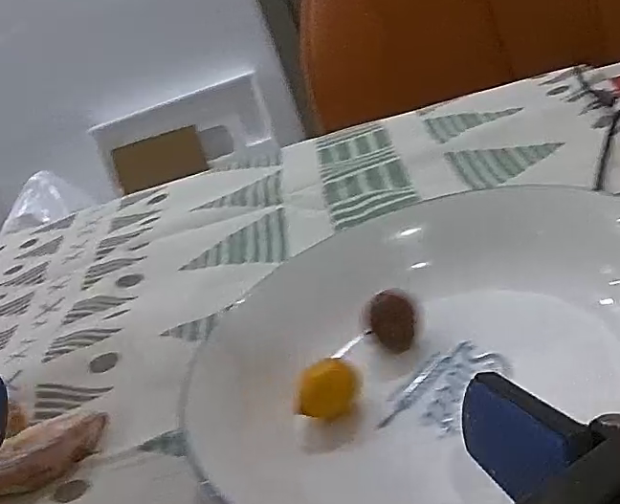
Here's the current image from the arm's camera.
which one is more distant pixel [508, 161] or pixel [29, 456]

pixel [508, 161]

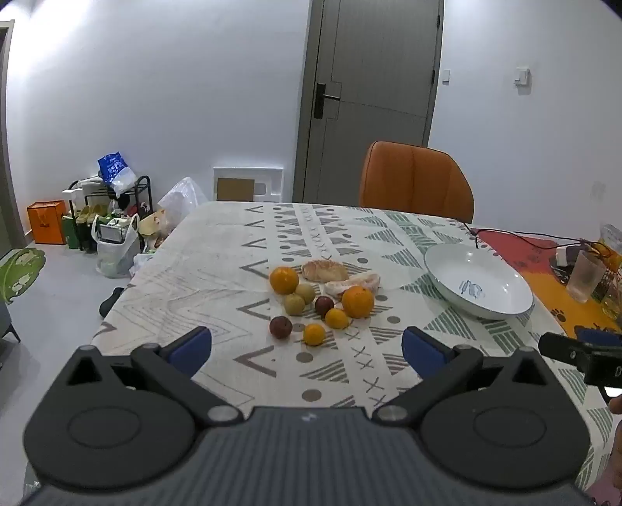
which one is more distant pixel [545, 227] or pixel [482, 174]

pixel [482, 174]

